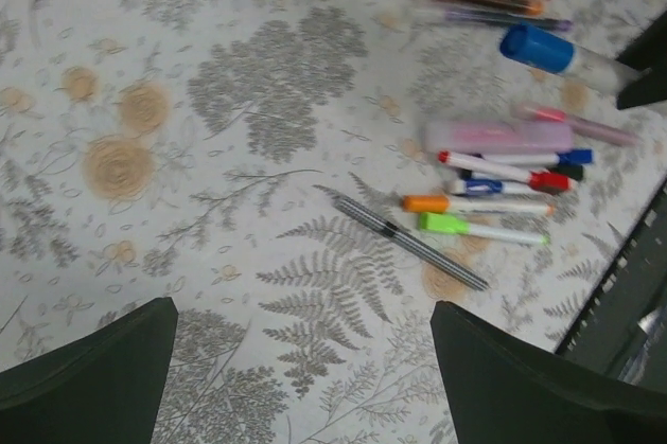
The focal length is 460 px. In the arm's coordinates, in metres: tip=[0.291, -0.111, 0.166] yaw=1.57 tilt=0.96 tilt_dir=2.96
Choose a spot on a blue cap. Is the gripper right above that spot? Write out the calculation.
Blue cap: at (532, 47)
Spot straight below the gripper: (249, 294)
Offset right in the picture: about 0.104 m
Offset up in the picture: about 0.110 m
Picture right, in the arm's axes = (cos(yaw), sin(yaw)) = (cos(1.57), sin(1.57)) = (0.001, 1.000)
Picture up, in the arm's axes = (-sin(yaw), cos(yaw)) = (-1.000, 0.001)
Move = offset right * picture right + offset up * picture up = 0.104 * (0.001, 1.000) + 0.110 * (-1.000, 0.001) = (-0.110, 0.104) m
Goal = tip + move = (0.291, -0.111) + (-0.110, 0.104) = (0.181, -0.007) m
Length of the move = sqrt((-0.110)^2 + 0.104^2) = 0.151 m
Lined up (within 0.02 m)? 0.151 >= 0.02, so no
